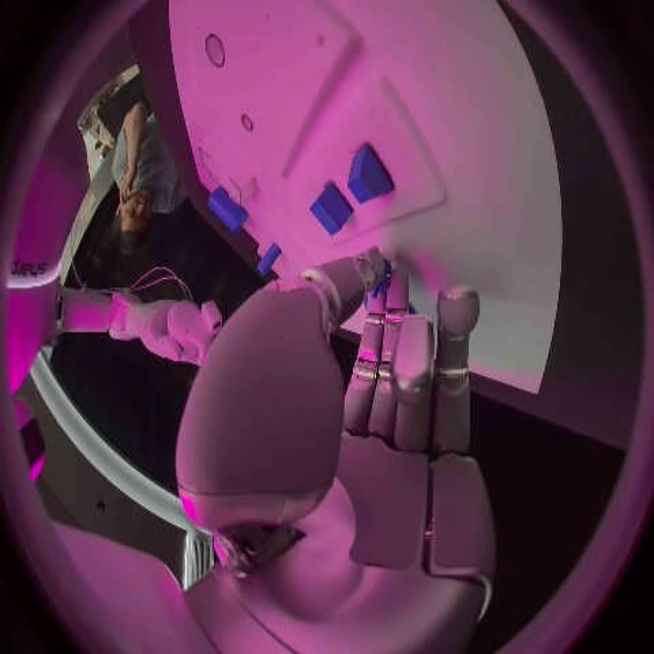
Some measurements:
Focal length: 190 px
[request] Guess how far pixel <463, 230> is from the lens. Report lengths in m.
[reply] Pixel <463, 230> sits about 0.074 m away.
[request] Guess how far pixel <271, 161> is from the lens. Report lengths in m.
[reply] Pixel <271, 161> sits about 0.121 m away.
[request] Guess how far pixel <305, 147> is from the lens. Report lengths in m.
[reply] Pixel <305, 147> sits about 0.098 m away.
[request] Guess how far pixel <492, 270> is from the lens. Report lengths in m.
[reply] Pixel <492, 270> sits about 0.075 m away.
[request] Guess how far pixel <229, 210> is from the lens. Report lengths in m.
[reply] Pixel <229, 210> sits about 0.227 m away.
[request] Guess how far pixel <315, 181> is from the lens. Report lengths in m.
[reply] Pixel <315, 181> sits about 0.113 m away.
